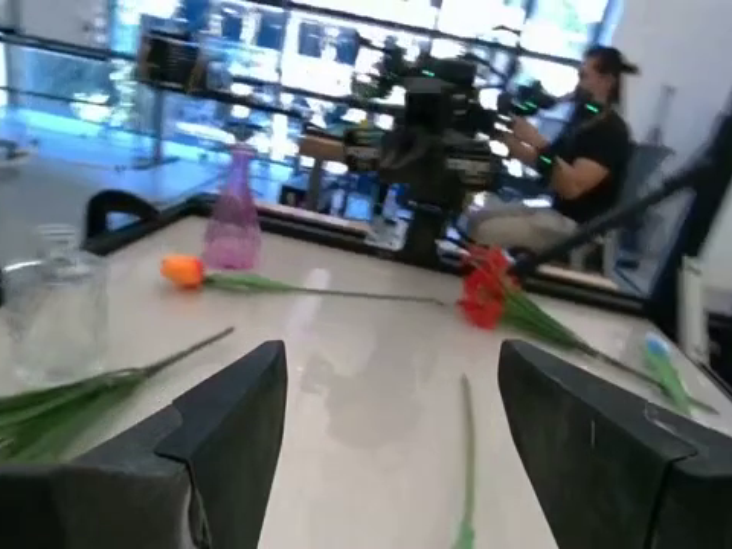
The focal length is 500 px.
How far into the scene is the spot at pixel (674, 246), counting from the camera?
Around 0.717 m

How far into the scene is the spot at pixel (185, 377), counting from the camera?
Around 0.383 m

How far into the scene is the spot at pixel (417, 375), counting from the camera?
Around 0.461 m

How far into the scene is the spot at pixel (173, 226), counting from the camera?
Around 0.705 m

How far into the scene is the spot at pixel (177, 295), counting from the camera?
Around 0.508 m

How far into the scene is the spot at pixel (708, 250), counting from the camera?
Around 0.709 m

